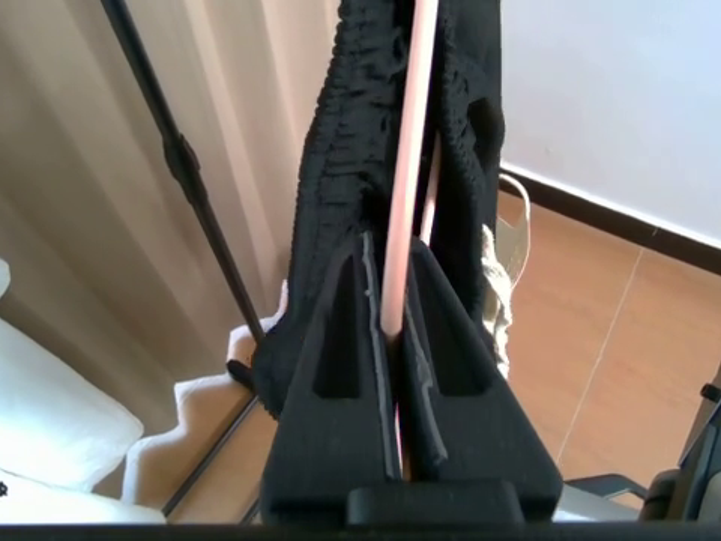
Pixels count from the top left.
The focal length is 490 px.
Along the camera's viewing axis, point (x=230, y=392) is 126.1 centimeters out.
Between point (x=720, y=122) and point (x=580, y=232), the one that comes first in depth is point (x=720, y=122).
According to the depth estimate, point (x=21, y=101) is 55.4 centimeters from the camera.
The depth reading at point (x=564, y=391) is 123.2 centimeters.
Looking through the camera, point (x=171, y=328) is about 100.5 centimeters away.
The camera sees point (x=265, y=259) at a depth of 117.8 centimeters.
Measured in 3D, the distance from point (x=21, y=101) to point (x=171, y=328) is 55.2 centimeters.
